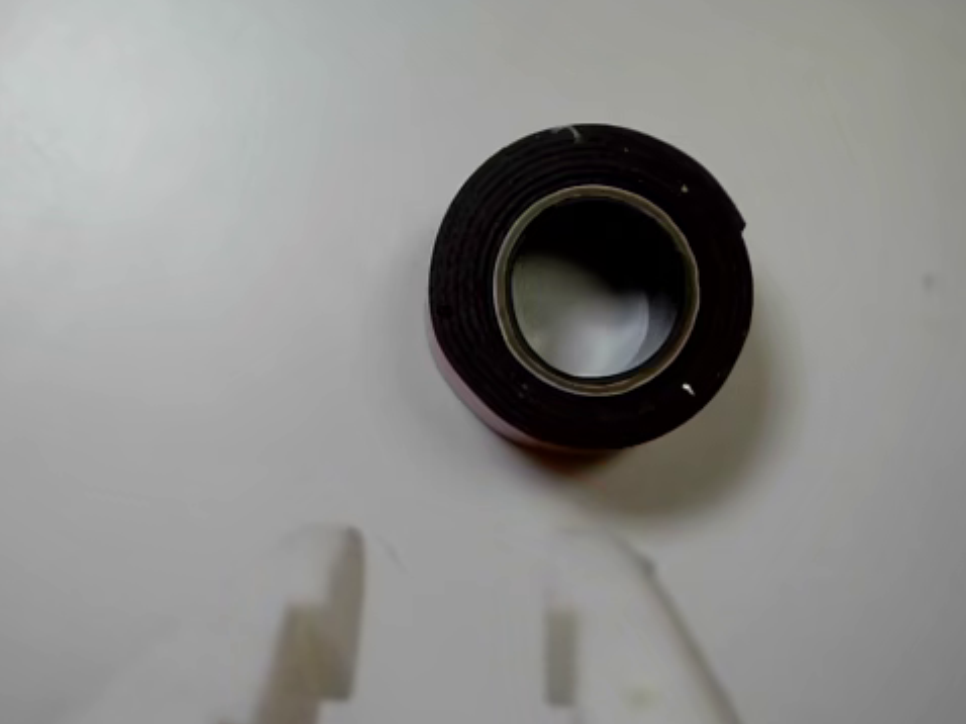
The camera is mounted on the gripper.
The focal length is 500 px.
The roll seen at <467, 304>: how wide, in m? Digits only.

0.101

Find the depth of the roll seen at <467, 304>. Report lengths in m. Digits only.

0.152

